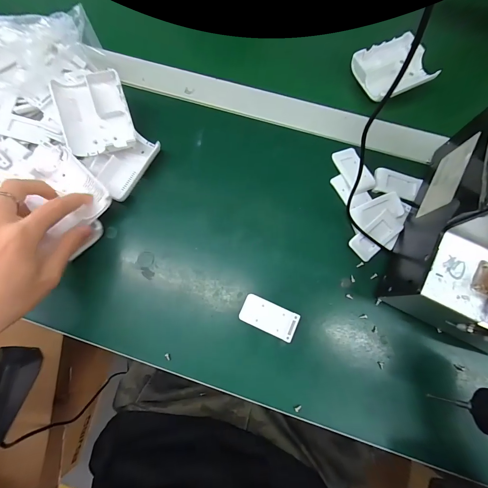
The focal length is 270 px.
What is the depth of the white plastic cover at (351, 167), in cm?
30.4
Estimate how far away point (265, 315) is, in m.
0.268
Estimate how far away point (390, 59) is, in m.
0.317
